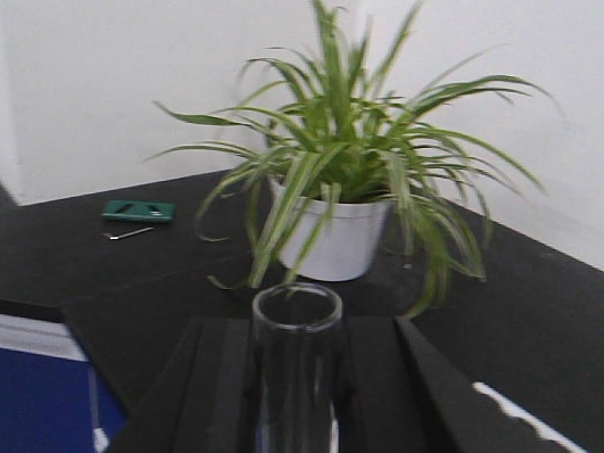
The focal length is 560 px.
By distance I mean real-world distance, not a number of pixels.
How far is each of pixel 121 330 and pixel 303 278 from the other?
25.9cm

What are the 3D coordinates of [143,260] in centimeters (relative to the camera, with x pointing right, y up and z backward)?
(-22.3, -4.7, -79.0)

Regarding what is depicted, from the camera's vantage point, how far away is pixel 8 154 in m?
0.89

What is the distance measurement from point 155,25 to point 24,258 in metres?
0.42

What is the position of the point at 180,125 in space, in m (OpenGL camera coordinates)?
(-0.223, 0.185, -1.019)

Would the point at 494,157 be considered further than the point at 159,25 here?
Yes

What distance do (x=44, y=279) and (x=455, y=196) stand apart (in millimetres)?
758

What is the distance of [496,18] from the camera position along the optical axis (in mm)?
950

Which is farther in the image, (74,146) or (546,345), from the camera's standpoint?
(74,146)

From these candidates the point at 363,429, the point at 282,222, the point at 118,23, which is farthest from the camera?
the point at 118,23

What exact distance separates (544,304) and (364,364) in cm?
77.5

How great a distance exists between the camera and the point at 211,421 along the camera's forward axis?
0.09 metres

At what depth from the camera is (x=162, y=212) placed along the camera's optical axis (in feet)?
2.96

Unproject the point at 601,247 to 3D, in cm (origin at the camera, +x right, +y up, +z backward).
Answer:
(47.8, -3.3, -91.0)

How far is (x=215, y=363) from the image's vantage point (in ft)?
0.34

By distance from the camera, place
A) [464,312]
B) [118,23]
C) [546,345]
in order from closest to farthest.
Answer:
[546,345] < [464,312] < [118,23]

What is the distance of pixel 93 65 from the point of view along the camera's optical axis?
0.87 meters

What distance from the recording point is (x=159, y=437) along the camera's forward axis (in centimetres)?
8.3

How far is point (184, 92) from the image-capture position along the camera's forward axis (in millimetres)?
995

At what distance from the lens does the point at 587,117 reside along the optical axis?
0.88 meters

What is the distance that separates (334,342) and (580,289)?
844mm

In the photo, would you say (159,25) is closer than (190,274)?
No

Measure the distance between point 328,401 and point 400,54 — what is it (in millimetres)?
1099
